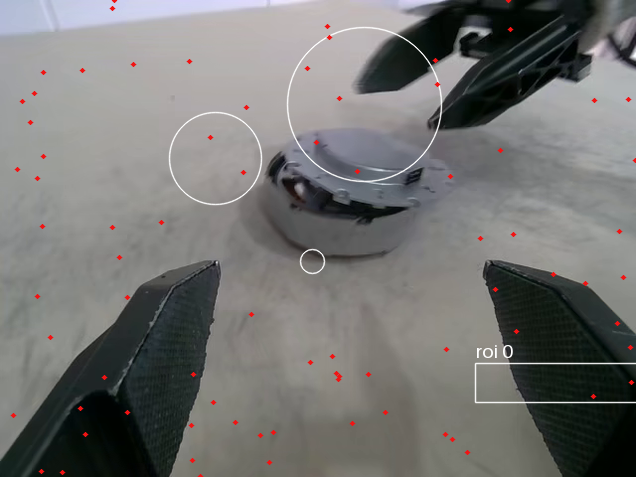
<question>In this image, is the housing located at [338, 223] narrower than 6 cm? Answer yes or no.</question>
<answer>no</answer>
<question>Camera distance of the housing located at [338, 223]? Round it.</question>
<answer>approx. 18 cm</answer>
